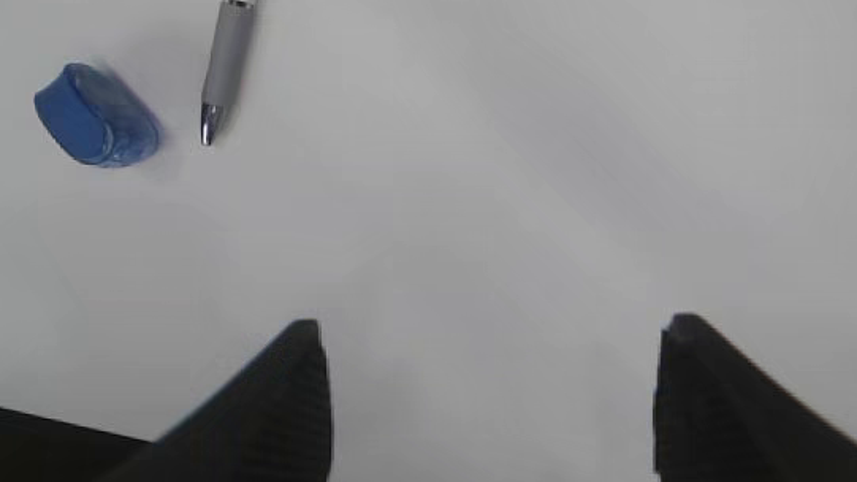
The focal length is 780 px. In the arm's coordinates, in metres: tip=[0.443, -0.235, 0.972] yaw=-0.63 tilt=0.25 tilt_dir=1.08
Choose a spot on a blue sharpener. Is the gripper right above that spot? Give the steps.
Blue sharpener: at (94, 116)
Where the gripper would land: (498, 156)
Gap right in the picture ~ -0.139 m
Gap up in the picture ~ 0.019 m
Picture right, in the arm's axes = (cos(yaw), sin(yaw)) = (cos(-0.63), sin(-0.63)) = (0.808, -0.589)
Picture up, in the arm's axes = (-sin(yaw), cos(yaw)) = (0.589, 0.808)
Move = gap right * picture right + gap up * picture up = -0.139 * (0.808, -0.589) + 0.019 * (0.589, 0.808) = (-0.101, 0.097) m
Goal = tip + move = (0.443, -0.235) + (-0.101, 0.097) = (0.342, -0.138) m
Distance to move = sqrt((-0.101)**2 + 0.097**2) = 0.140 m
Lined up (within 0.02 m)? 0.140 >= 0.02, so no
